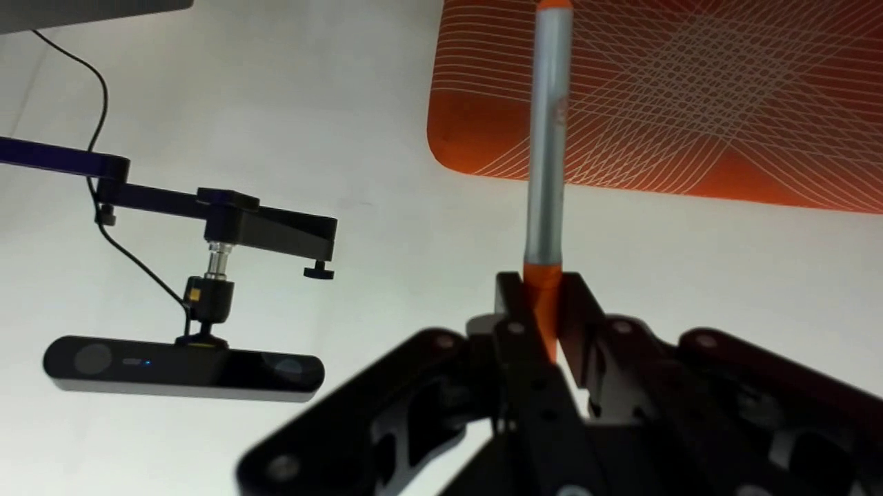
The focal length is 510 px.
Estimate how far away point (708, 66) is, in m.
0.761
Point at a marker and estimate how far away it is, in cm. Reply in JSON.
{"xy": [553, 28], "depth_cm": 15.2}
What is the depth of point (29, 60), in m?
1.157
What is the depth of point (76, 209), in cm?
111.4
